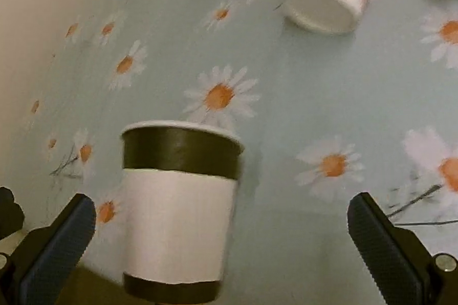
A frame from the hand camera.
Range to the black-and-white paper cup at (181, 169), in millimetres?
148 millimetres.

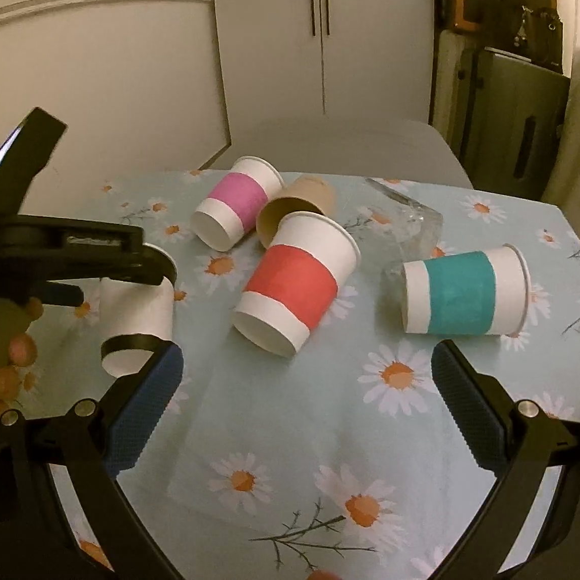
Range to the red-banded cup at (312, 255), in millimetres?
215 millimetres.

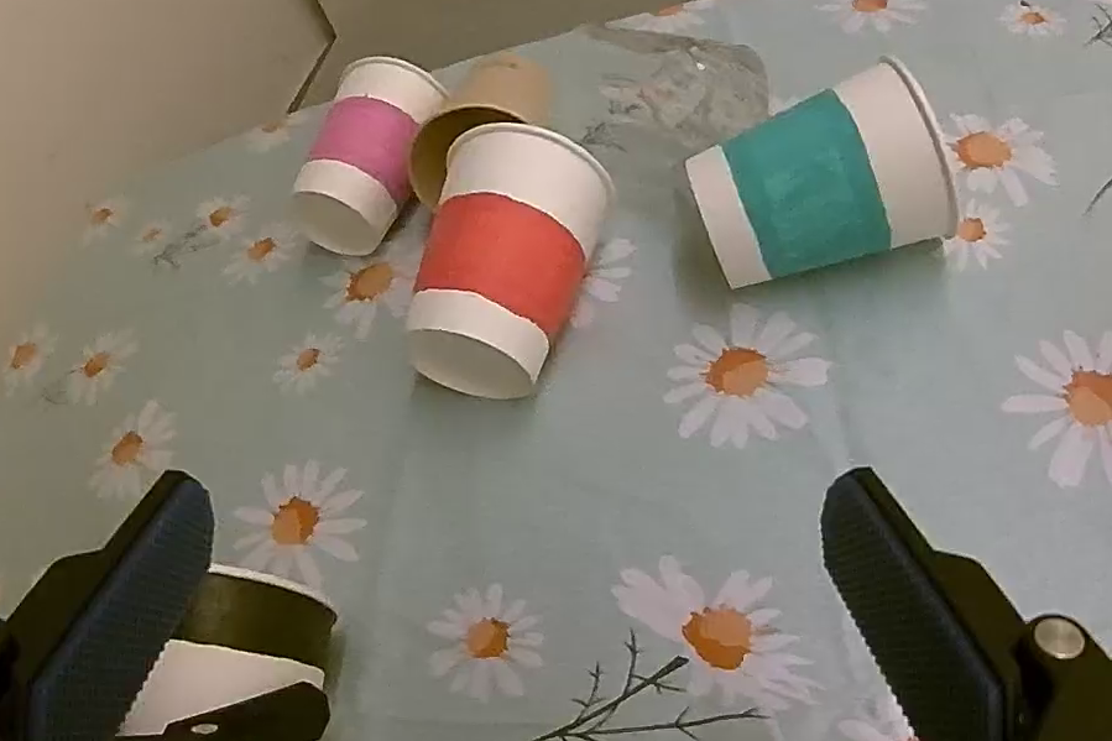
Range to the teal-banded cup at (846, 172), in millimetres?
241 millimetres.

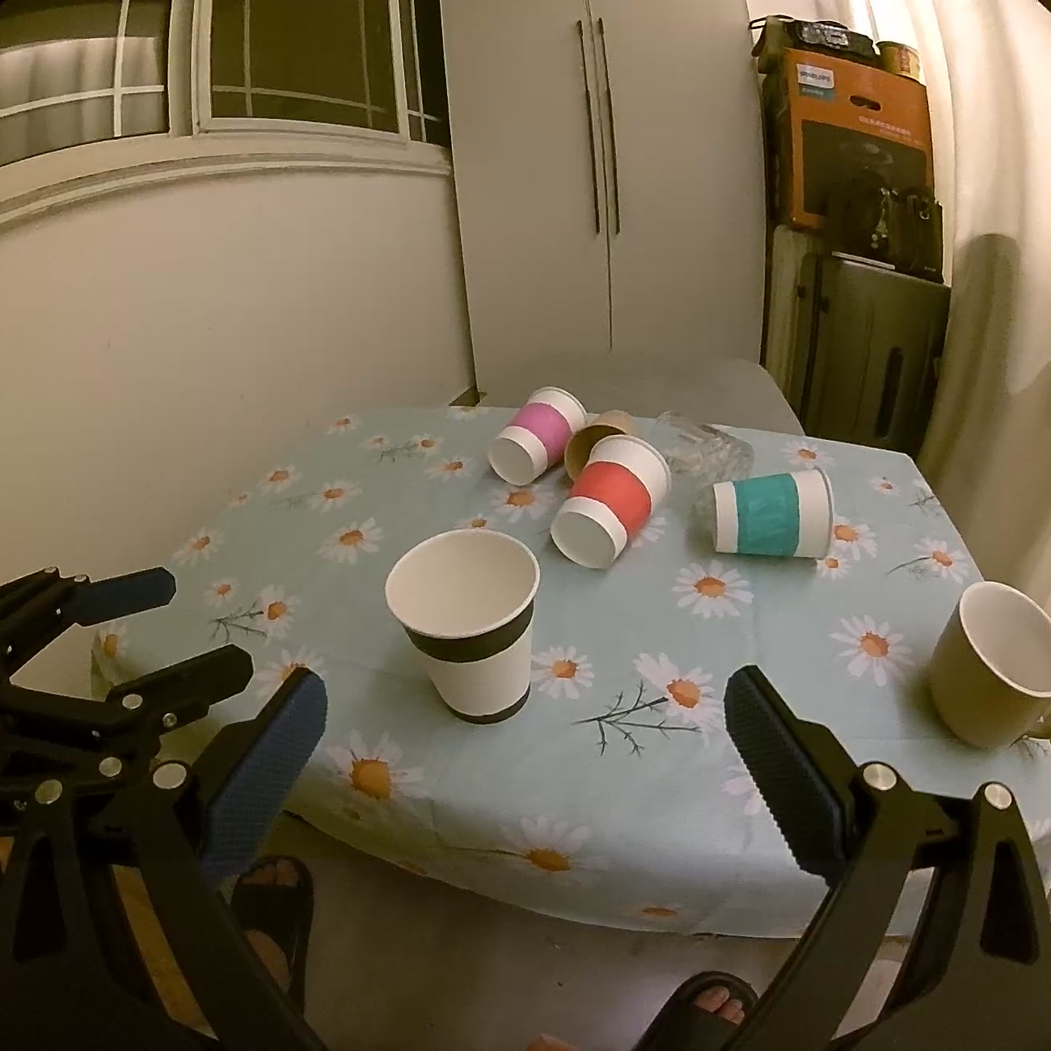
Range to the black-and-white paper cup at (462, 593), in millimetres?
233 millimetres.

